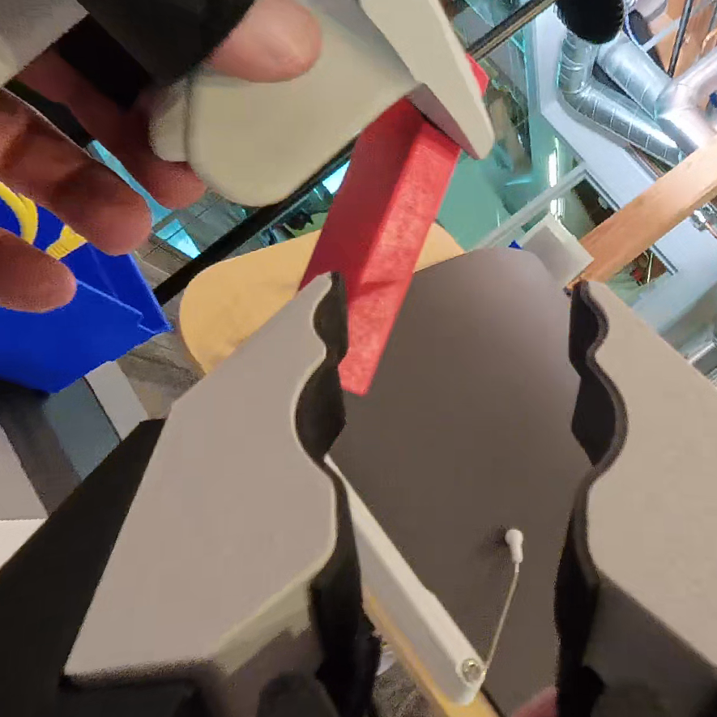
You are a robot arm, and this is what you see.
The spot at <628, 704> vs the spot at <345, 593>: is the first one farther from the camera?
no
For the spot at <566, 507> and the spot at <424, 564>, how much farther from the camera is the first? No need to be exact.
7 cm
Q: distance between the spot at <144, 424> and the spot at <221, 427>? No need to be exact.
1 cm
